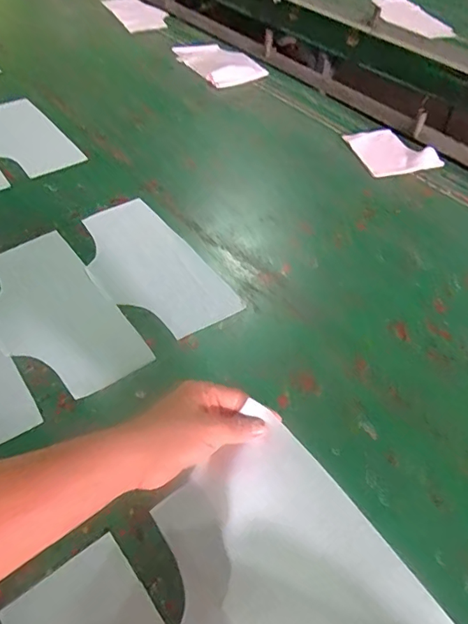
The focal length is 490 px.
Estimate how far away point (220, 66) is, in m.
1.358
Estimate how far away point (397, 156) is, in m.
1.045
